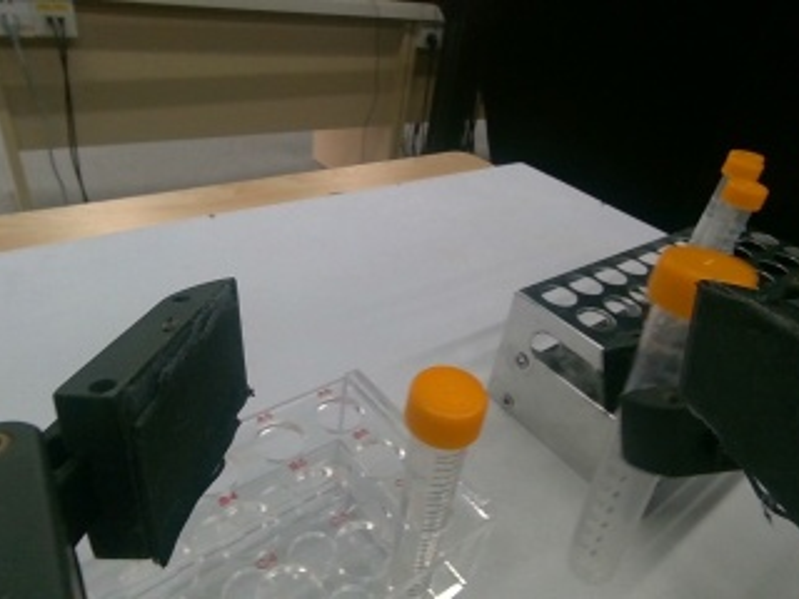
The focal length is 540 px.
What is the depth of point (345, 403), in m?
0.203
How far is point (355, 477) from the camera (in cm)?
17.8
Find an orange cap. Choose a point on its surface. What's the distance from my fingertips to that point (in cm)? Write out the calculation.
Where the fingertips would meet: at (454, 309), depth ≈ 11.2 cm
Orange cap: at (445, 410), depth ≈ 13.6 cm
Ahead = object depth − fingertip depth = 13.6 − 11.2 = 2.4 cm
Right of the fingertips ≈ 0.0 cm
Down from the fingertips ≈ 2.6 cm
Distance = √(ahead² + right² + down²) = √(2.4² + 0.0² + 2.6²) = 3.5 cm
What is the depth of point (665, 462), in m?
0.135
